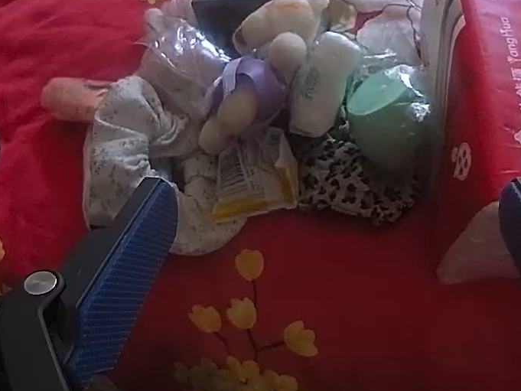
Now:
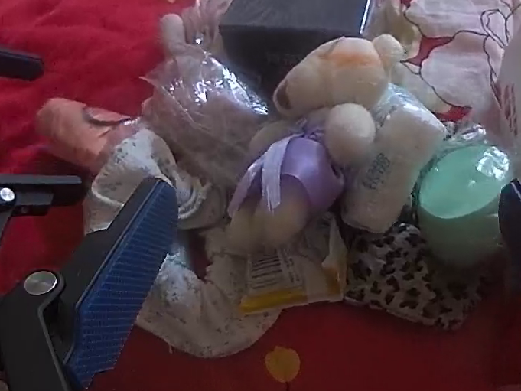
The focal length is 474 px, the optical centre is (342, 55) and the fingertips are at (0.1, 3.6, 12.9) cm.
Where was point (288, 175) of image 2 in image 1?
[241, 73]
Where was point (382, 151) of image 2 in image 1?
[314, 66]
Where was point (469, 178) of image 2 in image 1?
[382, 83]
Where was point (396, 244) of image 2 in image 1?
[337, 156]
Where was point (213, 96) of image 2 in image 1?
[188, 49]
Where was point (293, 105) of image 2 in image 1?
[247, 42]
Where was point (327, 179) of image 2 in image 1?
[271, 81]
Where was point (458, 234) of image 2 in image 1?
[378, 129]
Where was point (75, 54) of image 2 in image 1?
[72, 48]
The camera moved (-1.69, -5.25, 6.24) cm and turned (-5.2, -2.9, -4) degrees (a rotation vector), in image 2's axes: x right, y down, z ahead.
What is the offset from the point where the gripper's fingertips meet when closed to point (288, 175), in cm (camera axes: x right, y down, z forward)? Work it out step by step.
Match in image 1: (241, 73)
Lens distortion: small
With the camera's turn undone = (241, 73) rotated by (5.2, 2.9, 4) degrees = (266, 24)
Disparity in y = 24 - 175 = -151 px
Pixels from centre = 24 - 55 = -31 px
Depth = (focal length * move down - pixels from centre * move ahead) / disparity = (474 * (-5.25) - (-31) * 6.24) / (-151) = (-2488.5 - (-193.44)) / (-151) = -2295.06 / (-151) = 15.2 cm
Right of the camera = (x - centre x) * depth / focal length = (288 - 342) * 15.2 / 474 = -1.7 cm
Down from the camera = (y - centre y) * depth / focal length = (175 - 55) * 15.2 / 474 = 3.8 cm
From the fingertips = (right, down, depth) - fingertips = (-1.7, 3.8, 15.2) - (0.1, 3.6, 12.9) = (-1.8, 0.2, 2.3) cm
Between the fingers? no
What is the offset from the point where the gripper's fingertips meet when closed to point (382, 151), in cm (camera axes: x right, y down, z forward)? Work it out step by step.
Match in image 1: (314, 66)
Lens distortion: small
With the camera's turn undone = (314, 66) rotated by (5.2, 2.9, 4) degrees = (339, 22)
Disparity in y = 22 - 151 = -129 px
Pixels from centre = 22 - 55 = -33 px
Depth = (focal length * move down - pixels from centre * move ahead) / disparity = (474 * (-5.25) - (-33) * 6.24) / (-129) = (-2488.5 - (-205.92)) / (-129) = -2282.58 / (-129) = 17.7 cm
Right of the camera = (x - centre x) * depth / focal length = (382 - 342) * 17.7 / 474 = 1.5 cm
Down from the camera = (y - centre y) * depth / focal length = (151 - 55) * 17.7 / 474 = 3.6 cm
From the fingertips = (right, down, depth) - fingertips = (1.5, 3.6, 17.7) - (0.1, 3.6, 12.9) = (1.4, 0.0, 4.8) cm
Between the fingers? no
